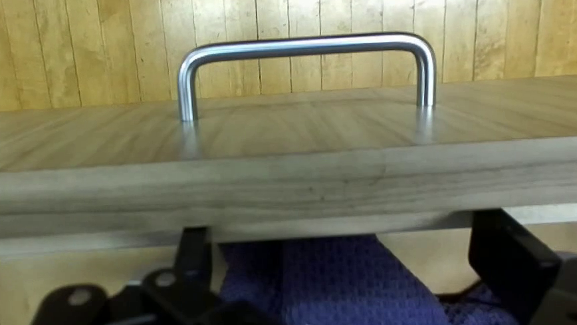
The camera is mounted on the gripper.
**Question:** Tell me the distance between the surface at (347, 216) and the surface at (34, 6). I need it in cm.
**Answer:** Around 94.0 cm, point to point.

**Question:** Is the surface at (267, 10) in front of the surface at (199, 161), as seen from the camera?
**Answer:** no

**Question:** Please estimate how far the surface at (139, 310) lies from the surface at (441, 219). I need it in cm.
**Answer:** It's about 9.2 cm.

